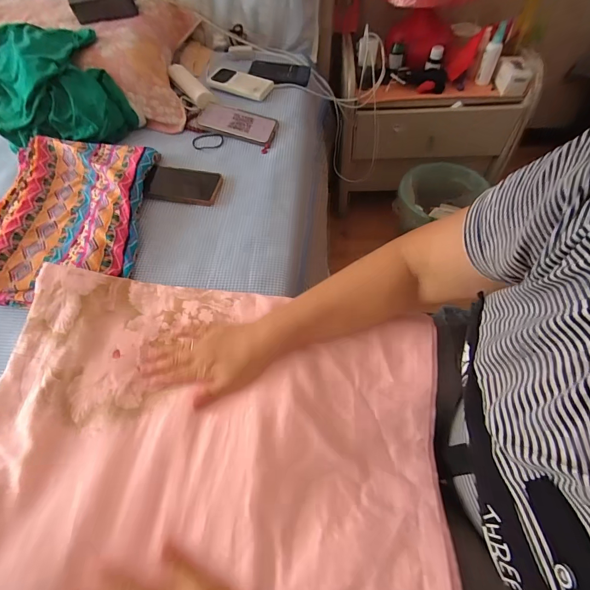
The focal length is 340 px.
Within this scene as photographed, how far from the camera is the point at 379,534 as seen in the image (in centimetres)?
35.7

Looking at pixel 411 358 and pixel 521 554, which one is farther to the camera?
pixel 411 358

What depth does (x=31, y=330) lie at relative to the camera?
45.8 cm

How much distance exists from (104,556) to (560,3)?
1.774 metres

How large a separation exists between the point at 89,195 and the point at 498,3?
1.330 metres

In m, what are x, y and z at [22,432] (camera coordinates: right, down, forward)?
(-0.319, 0.161, 0.395)

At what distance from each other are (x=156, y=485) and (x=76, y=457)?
0.321 ft

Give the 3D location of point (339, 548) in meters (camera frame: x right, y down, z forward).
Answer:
(0.046, 0.263, 0.350)

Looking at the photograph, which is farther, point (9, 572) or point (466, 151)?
point (466, 151)

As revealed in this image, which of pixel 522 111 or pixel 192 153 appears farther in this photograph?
pixel 522 111

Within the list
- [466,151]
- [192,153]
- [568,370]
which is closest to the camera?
[568,370]

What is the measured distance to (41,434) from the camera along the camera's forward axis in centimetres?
39.5

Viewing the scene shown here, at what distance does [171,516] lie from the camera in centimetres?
36.4

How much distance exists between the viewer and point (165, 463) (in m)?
0.394

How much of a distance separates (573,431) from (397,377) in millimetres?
222

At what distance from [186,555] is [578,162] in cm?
48.8

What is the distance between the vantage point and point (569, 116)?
131.4 cm

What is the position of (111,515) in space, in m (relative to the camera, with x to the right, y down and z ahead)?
(-0.195, 0.235, 0.359)

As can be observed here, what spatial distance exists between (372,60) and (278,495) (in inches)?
42.45

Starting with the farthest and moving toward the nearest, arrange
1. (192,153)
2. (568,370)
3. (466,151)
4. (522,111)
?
1. (466,151)
2. (522,111)
3. (192,153)
4. (568,370)

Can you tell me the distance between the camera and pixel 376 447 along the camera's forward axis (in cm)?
41.6

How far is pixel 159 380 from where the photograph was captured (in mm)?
443

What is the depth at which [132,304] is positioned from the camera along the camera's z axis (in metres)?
0.501
